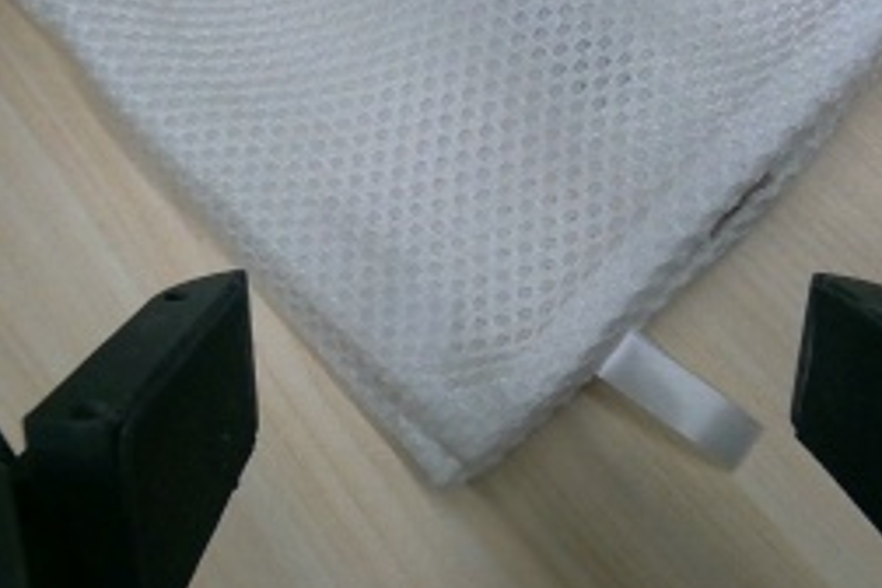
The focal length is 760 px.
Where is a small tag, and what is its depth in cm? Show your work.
Location: (642, 369)
Edge pixels: (613, 350), (747, 451)
Span in pixels = sqrt((747 - 613)^2 + (451 - 350)^2) = 168 px
Actual span: about 3.0 cm
Depth = focal length * actual span / span in pixels = 760 * 3.0 / 168 = 13.6 cm
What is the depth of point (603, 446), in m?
0.143
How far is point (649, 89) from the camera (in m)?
0.152
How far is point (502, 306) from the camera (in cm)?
14.9
